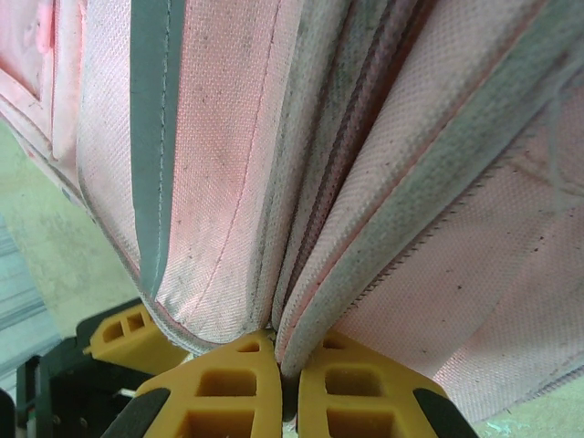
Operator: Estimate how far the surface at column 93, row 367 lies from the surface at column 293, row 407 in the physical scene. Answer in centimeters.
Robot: 14.9 cm
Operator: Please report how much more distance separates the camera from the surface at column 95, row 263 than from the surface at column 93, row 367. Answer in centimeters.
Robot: 23.9 cm
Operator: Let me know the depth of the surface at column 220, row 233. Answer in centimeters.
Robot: 10.5 cm
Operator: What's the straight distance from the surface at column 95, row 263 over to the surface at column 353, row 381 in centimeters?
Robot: 42.4 cm
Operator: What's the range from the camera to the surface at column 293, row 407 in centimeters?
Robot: 7.7 cm
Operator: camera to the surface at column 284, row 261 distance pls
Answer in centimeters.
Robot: 8.5 cm
